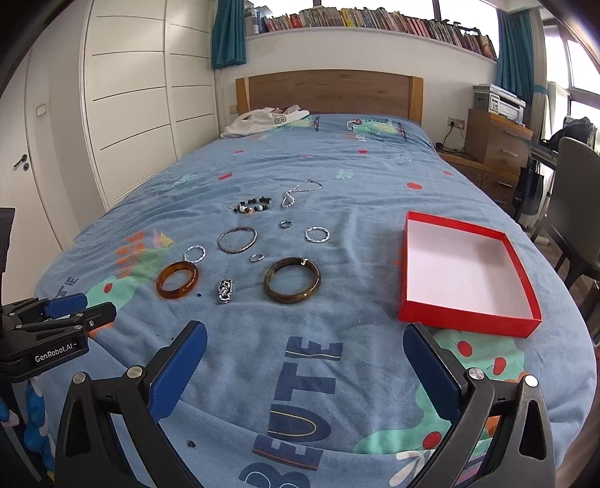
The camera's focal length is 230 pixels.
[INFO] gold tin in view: False.
[INFO] bed position in the image: (x=337, y=169)
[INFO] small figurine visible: False.
